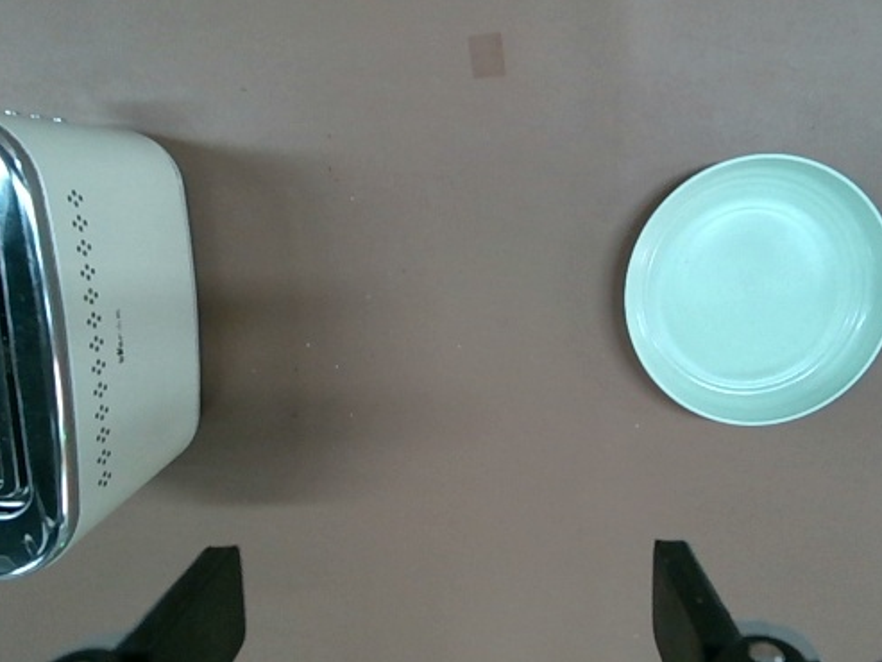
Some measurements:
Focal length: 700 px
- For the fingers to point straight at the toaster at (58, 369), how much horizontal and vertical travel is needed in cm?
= left by 21.2, up by 0.9
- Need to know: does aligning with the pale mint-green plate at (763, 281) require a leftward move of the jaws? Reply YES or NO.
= NO
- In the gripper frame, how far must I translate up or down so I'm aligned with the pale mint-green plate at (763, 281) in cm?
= up by 4.3
